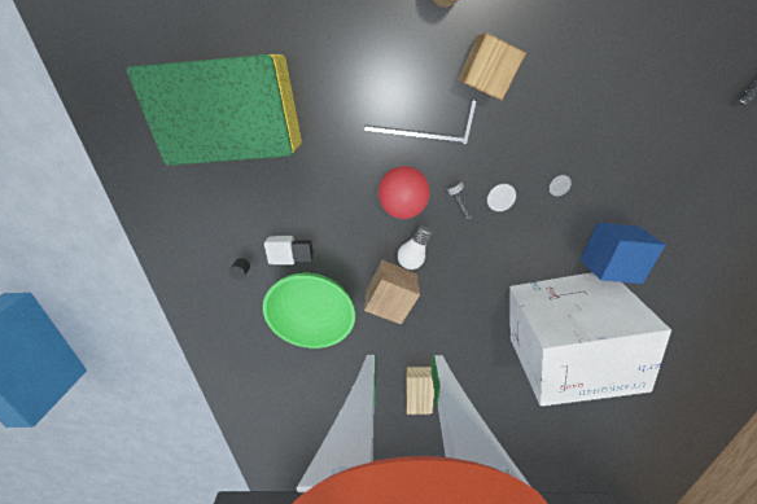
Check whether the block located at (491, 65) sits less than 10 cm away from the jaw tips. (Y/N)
N.
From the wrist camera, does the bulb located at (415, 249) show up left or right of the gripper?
Right, I think.
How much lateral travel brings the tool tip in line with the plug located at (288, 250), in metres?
Looks like 0.098 m to the left.
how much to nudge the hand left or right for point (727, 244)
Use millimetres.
Probably 332 mm to the right.
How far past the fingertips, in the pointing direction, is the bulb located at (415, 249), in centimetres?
19.5 cm forward.
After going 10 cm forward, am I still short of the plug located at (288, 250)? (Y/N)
Y.
